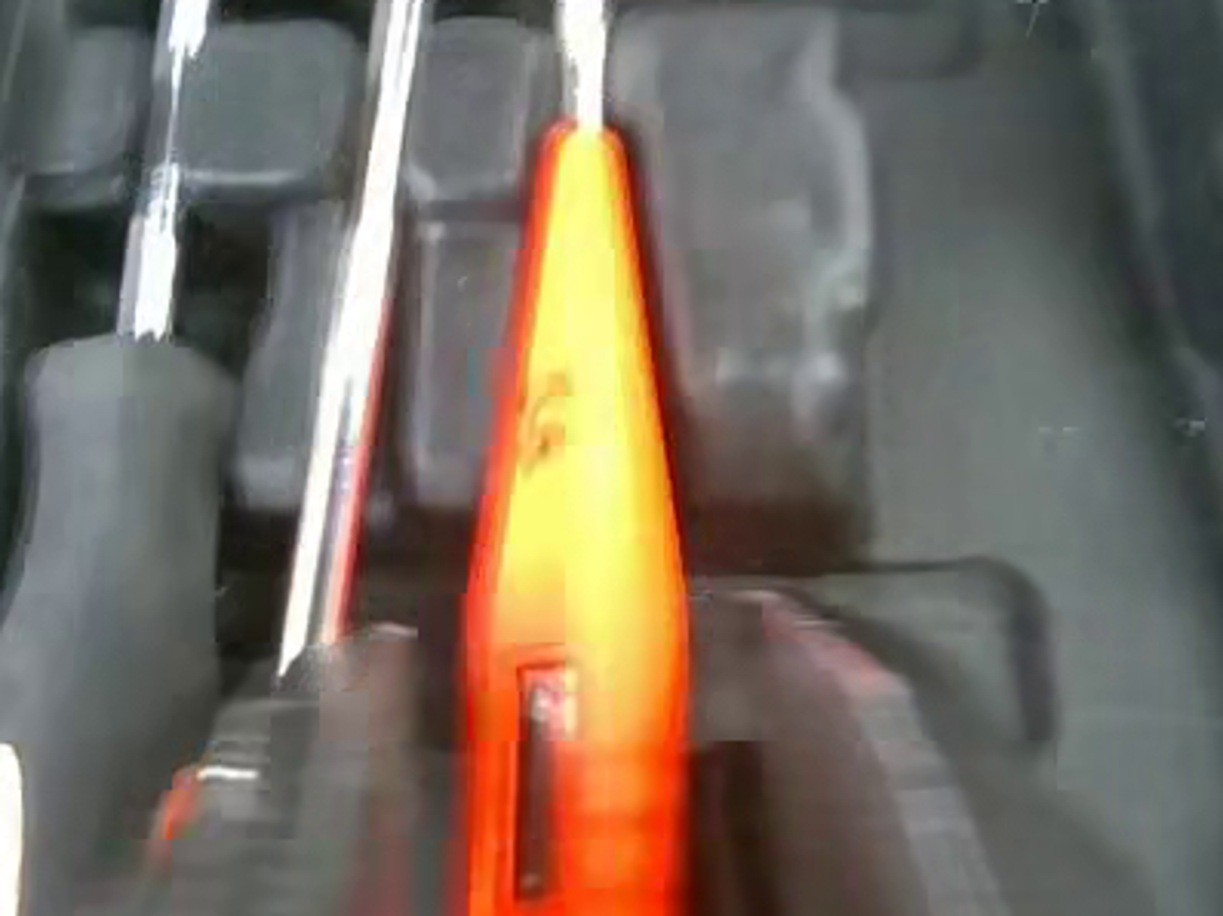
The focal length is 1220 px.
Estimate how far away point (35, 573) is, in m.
0.10
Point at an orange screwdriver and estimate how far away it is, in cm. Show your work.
Location: (560, 782)
Edges: (462, 717), (686, 720)
Size in pixels = √((686 - 462)² + (720 - 717)²) = 224 px
Actual size ≈ 1.7 cm
Depth = focal length × actual size / size in pixels = 1220 × 1.7 / 224 = 9.3 cm
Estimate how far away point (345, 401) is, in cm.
11.1
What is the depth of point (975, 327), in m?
0.12
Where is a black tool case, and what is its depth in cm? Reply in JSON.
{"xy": [1209, 474], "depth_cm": 11.3}
